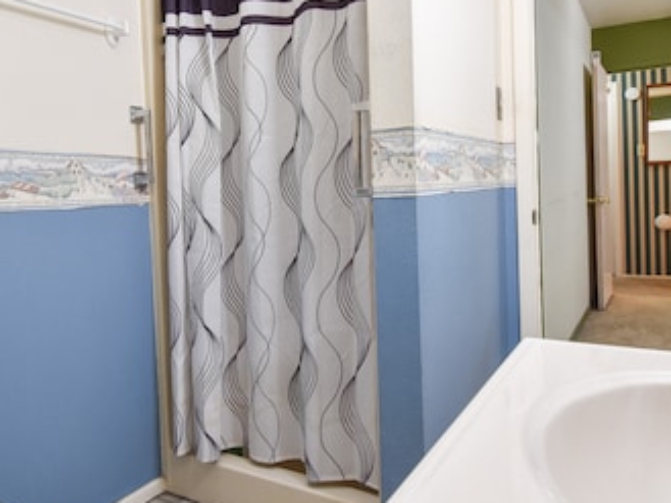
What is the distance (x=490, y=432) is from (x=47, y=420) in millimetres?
1397

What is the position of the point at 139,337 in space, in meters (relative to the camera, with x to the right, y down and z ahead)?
(-0.66, 0.28, 1.86)

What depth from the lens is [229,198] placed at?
1.85m

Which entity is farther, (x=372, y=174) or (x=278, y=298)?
(x=278, y=298)

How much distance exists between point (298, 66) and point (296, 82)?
0.05m

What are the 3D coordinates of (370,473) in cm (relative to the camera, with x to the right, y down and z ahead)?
(9, 64, 170)

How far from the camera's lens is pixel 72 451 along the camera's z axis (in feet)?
5.45

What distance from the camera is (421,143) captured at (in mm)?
1416

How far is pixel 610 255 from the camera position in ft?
15.9

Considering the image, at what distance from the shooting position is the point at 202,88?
1783mm

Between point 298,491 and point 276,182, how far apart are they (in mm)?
949

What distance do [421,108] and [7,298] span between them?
1.20 metres

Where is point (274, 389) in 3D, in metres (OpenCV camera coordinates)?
(-0.20, 0.43, 1.80)

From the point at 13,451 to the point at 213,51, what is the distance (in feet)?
4.31

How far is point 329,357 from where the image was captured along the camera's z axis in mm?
1708

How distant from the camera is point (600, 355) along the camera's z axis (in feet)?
2.97

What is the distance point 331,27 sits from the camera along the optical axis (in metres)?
1.62

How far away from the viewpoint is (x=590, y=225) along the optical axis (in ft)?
13.3

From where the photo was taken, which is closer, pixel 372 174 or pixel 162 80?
pixel 372 174

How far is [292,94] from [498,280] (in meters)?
0.98

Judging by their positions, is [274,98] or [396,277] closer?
[396,277]
